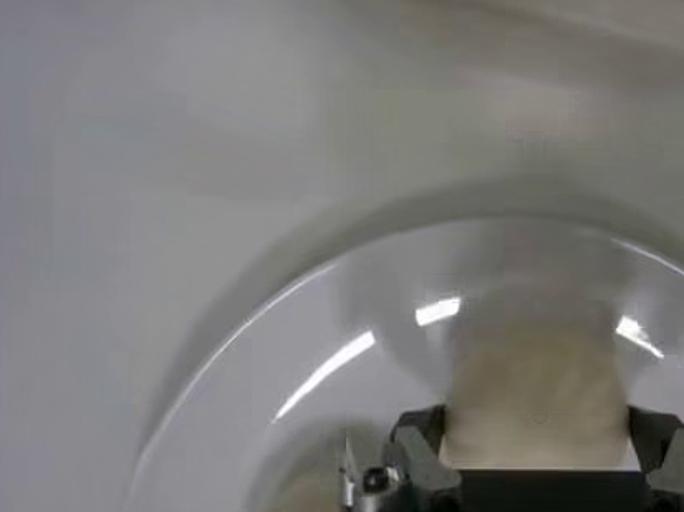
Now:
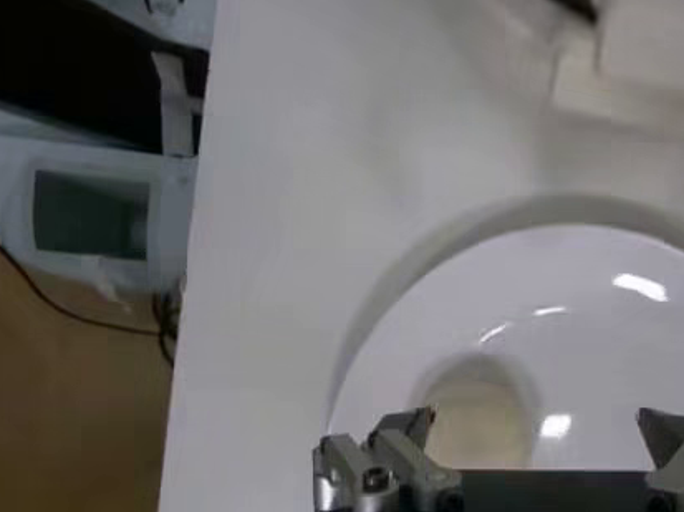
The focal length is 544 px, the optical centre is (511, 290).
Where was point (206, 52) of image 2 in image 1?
hidden
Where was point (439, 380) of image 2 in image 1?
[300, 463]
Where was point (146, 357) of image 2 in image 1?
hidden
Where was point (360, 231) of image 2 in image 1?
[168, 244]
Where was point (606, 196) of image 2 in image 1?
[541, 175]
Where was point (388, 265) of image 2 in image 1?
[215, 294]
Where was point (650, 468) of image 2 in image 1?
out of view
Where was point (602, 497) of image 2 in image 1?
on the gripper
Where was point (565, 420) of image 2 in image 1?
hidden
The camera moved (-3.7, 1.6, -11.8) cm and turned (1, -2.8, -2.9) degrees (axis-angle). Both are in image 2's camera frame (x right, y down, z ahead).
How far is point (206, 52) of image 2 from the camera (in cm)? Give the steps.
Match in image 1: hidden, so can't triangulate
Depth by eye: about 81.7 cm
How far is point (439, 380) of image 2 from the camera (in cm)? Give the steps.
Match in image 1: (300, 463)
Lens distortion: small
Corrected for the turn = (300, 463) rotated by (-1, 2.8, 2.9) degrees = (320, 460)
Disparity in x = 320 - 439 = -119 px
Pixels from centre = 320 - 511 = -191 px
Depth = (focal length * move right - pixels from centre * move ahead) / disparity = (544 * (-3.7) - (-191) * (-11.8)) / (-119) = (-2012.8 - 2253.8) / (-119) = -4266.6 / (-119) = 35.9 cm
